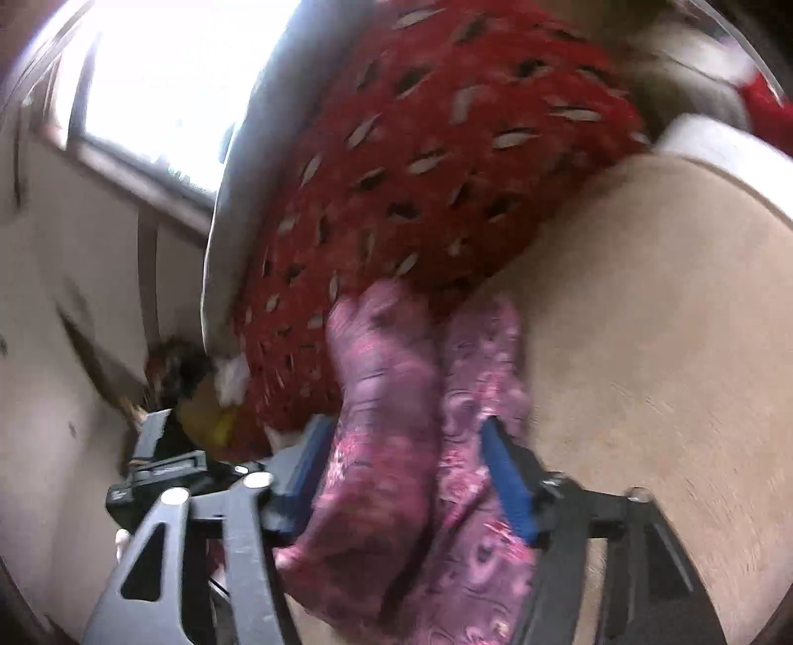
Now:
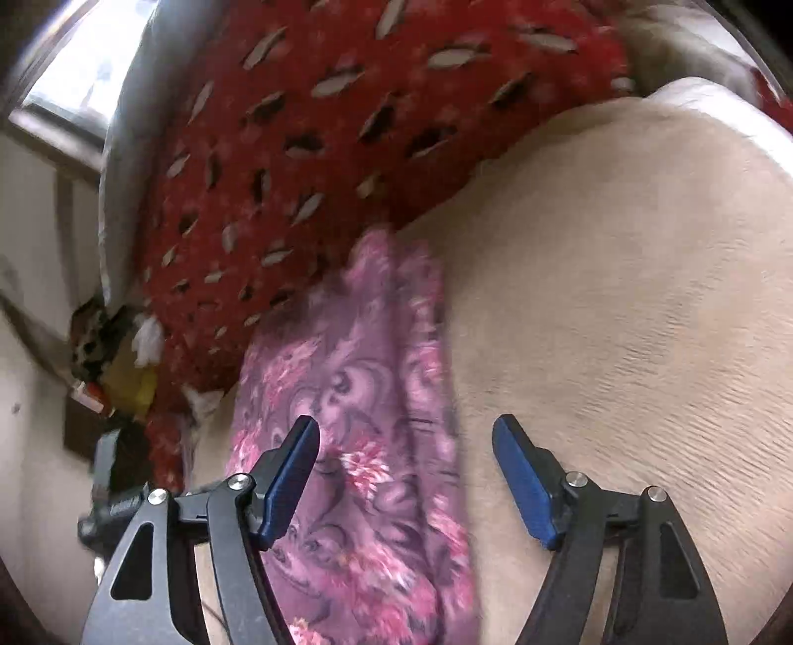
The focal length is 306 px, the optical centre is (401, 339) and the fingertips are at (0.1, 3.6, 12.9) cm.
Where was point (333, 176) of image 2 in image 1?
[427, 238]
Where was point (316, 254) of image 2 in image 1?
[413, 303]
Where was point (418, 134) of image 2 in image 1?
[491, 203]
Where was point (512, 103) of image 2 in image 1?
[558, 172]
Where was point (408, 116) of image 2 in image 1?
[482, 188]
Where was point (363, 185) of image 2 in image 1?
[451, 246]
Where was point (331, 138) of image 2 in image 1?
[424, 207]
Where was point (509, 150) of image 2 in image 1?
[559, 211]
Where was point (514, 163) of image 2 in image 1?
[565, 222]
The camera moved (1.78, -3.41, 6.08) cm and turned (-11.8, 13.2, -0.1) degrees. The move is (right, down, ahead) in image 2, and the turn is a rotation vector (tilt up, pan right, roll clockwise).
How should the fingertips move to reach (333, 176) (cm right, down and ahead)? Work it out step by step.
In image 1: (427, 238)
Lens distortion: too large to triangulate
Estimated depth ≈ 24.9 cm
Right of the camera ≈ -6.2 cm
Down from the camera ≈ -15.1 cm
From the fingertips = (right, down, depth) − fingertips = (-6.2, -15.1, 24.9) − (0.1, 3.6, 12.9) = (-6.3, -18.7, 12.0) cm
Is that point where the fingertips would close? no
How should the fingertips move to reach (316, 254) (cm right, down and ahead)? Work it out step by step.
In image 1: (413, 303)
Lens distortion: too large to triangulate
Estimated depth ≈ 32.6 cm
Right of the camera ≈ -9.5 cm
Down from the camera ≈ -9.6 cm
From the fingertips = (right, down, depth) − fingertips = (-9.5, -9.6, 32.6) − (0.1, 3.6, 12.9) = (-9.6, -13.2, 19.7) cm
Is that point where the fingertips would close? no
